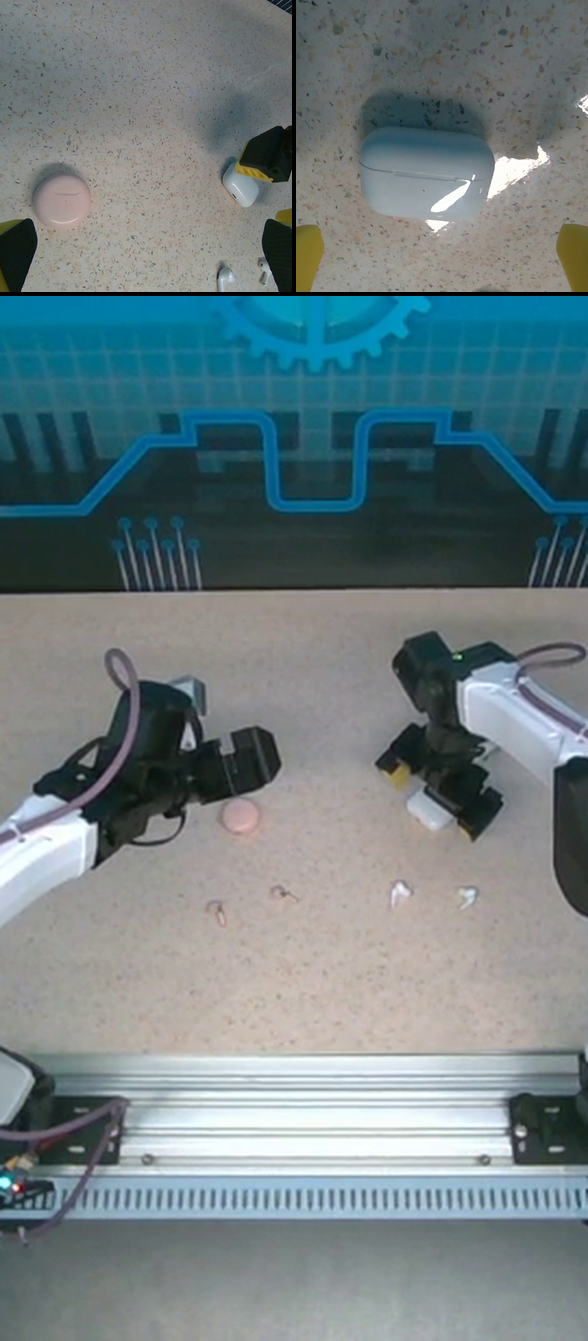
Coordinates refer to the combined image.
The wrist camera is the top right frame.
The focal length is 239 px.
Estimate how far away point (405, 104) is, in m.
0.107
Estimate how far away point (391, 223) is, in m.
0.139
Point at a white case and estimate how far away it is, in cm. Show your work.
Pixel: (426, 173)
Edges: (360, 168), (490, 181)
Size in the image = √((490 - 360)² + (181 - 168)²) = 131 px
Physical size ≈ 5.8 cm
Depth = focal length · physical size / size in the image = 239 · 5.8 / 131 = 10.6 cm
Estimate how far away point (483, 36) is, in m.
0.094
